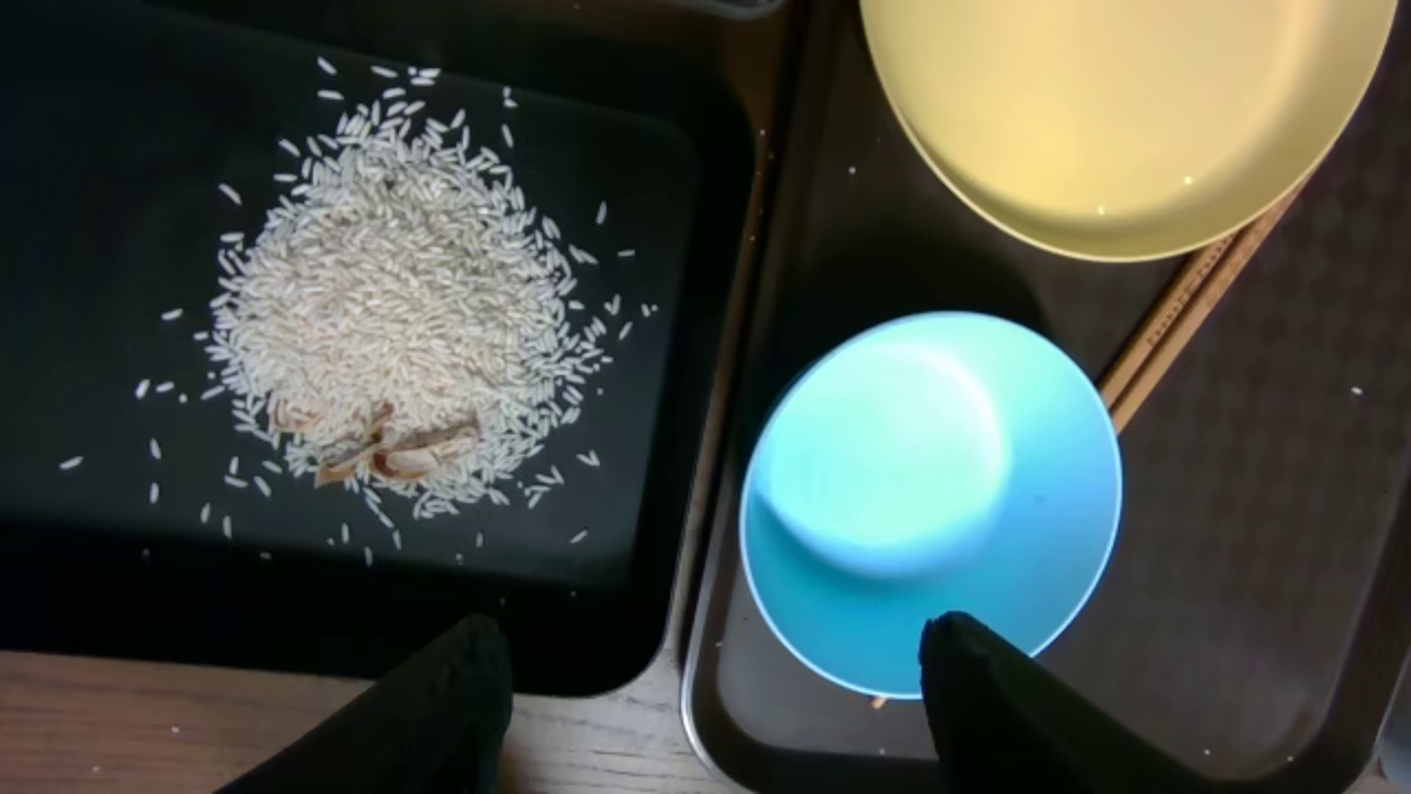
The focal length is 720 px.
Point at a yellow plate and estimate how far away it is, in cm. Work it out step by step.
Location: (1118, 122)
Edges: (907, 131), (1339, 131)
Apparent span = 1339 - 907 = 432 px
Physical span ~ 15.0 cm
Distance = focal length * physical span / apparent span = 720 * 15.0 / 432 = 25.0 cm
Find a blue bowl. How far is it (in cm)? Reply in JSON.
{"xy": [933, 506], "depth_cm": 26.2}
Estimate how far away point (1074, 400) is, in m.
0.22
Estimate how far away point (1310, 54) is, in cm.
24.6
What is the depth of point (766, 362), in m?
0.24
